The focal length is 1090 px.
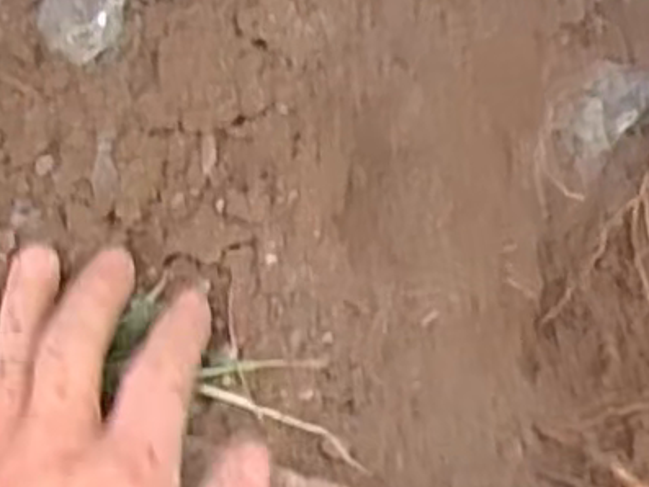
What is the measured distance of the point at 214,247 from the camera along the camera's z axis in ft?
1.281

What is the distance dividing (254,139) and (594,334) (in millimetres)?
303

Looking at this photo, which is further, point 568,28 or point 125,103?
point 568,28

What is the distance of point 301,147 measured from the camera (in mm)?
406

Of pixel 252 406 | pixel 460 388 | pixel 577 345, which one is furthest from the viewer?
pixel 577 345

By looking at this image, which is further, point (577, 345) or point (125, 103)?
point (577, 345)

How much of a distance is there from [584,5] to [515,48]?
0.136 ft

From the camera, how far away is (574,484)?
0.538m

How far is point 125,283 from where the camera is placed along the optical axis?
1.249ft

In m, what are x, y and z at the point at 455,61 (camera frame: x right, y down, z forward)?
(0.058, -0.081, 0.491)

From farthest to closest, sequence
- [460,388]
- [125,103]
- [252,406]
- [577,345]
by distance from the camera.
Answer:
[577,345] > [460,388] > [125,103] > [252,406]

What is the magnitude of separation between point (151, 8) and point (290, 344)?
0.473ft

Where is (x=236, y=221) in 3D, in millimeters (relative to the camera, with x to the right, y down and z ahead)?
(-32, -8, 395)

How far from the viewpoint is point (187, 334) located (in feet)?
1.173

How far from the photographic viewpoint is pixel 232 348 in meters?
0.383

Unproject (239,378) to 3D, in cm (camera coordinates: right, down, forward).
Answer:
(-3.0, 4.7, 37.8)

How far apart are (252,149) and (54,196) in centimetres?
7.5

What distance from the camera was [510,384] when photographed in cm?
54.2

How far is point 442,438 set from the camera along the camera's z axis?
480 millimetres

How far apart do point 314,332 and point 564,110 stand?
23.5 centimetres

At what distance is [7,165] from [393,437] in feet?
0.618

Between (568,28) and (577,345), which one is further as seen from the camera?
(577,345)

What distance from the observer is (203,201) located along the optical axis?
407 millimetres
